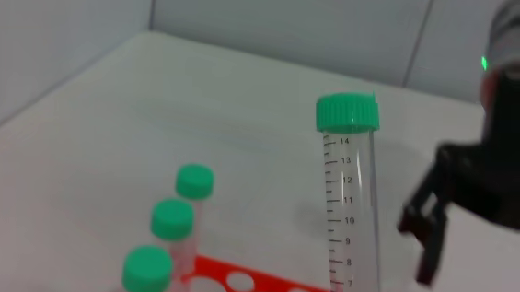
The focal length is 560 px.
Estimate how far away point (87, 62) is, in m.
0.675
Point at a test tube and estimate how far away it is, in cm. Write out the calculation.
Pixel: (148, 262)
Edges: (122, 277), (170, 277)
Apparent size = 170 - 122 = 48 px
Real size ~ 2.0 cm
Distance = focal length * real size / apparent size = 560 * 2.0 / 48 = 23.3 cm
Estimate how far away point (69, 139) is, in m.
0.528
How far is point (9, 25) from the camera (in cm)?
50.3
